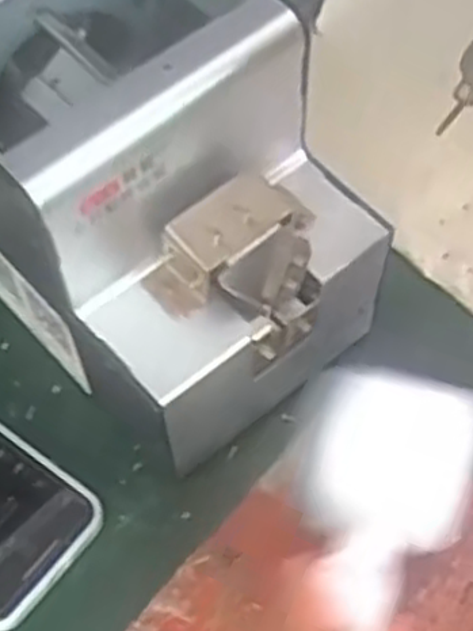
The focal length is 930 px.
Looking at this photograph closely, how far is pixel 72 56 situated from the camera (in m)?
0.38

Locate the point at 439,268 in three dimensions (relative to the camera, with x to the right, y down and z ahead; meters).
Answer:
(0.103, -0.023, 0.480)

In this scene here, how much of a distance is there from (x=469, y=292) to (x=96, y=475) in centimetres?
20.4

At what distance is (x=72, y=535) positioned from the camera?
1.294 ft

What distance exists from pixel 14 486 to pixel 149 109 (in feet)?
0.57

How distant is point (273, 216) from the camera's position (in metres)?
0.37

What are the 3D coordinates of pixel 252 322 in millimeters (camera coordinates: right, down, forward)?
(6, 4, 370)

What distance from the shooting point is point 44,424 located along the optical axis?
43.2cm

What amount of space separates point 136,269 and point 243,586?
134 millimetres

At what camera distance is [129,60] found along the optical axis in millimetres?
432

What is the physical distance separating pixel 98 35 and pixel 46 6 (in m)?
0.03

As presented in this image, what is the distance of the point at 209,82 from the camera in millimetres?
352

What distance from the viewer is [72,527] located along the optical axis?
0.40 meters

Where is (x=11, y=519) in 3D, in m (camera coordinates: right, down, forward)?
(-0.098, 0.089, 0.398)

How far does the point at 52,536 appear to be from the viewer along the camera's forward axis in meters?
0.39

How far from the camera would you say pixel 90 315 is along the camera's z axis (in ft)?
1.20
